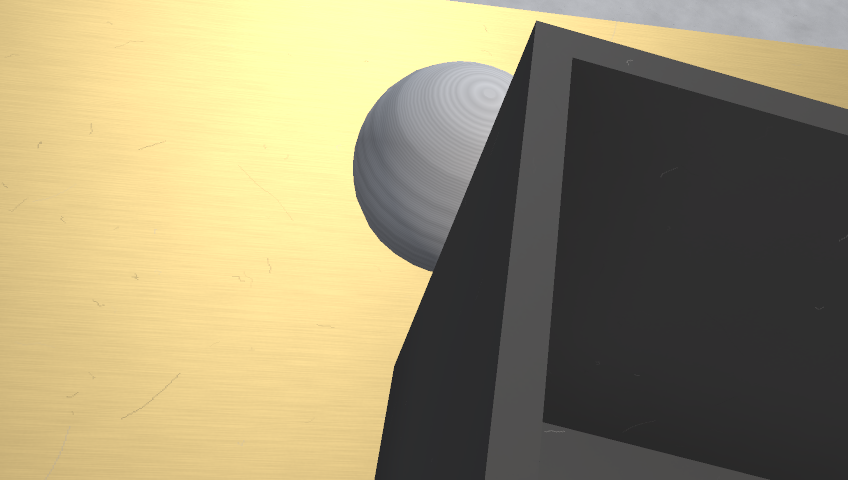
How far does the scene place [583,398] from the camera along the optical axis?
1.119 ft

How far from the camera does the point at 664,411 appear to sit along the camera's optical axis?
0.341 m

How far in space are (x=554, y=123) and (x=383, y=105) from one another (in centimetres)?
11.1

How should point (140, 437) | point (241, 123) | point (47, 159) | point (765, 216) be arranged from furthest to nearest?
point (241, 123) → point (47, 159) → point (140, 437) → point (765, 216)

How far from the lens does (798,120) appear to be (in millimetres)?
266

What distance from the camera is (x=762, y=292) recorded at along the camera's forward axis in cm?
30.4

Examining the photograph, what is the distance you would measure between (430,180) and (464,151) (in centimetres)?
1.1

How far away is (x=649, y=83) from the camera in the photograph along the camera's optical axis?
0.263 m

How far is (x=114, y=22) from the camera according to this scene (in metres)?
0.409

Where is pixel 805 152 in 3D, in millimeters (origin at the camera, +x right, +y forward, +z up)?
(75, 271, 17)

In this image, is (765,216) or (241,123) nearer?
(765,216)

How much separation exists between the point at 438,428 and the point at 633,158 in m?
0.070

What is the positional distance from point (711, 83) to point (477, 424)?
3.63 inches

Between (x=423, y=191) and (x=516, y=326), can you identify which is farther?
(x=423, y=191)

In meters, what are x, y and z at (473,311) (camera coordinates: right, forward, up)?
(0.009, 0.247, -0.013)

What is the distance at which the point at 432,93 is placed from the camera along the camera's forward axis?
34.4cm

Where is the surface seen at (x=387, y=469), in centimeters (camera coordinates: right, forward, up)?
(-0.8, 31.1, -5.2)

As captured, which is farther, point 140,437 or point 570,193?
point 140,437

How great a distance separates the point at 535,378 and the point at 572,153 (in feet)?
0.264

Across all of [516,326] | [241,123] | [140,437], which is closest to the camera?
[516,326]

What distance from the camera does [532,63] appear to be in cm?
25.7

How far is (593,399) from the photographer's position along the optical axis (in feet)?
1.119

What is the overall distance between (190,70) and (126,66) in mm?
18
